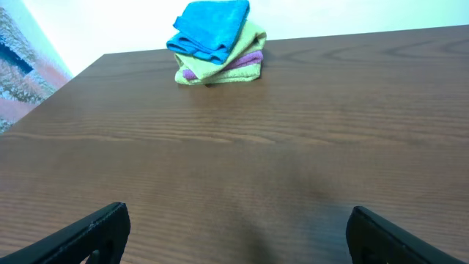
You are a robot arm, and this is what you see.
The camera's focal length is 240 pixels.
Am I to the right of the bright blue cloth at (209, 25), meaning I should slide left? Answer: Yes
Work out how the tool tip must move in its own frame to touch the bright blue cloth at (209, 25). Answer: 0.050 meters to the left, then 0.057 meters up, then 0.399 meters forward
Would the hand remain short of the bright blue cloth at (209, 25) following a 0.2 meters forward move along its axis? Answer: Yes
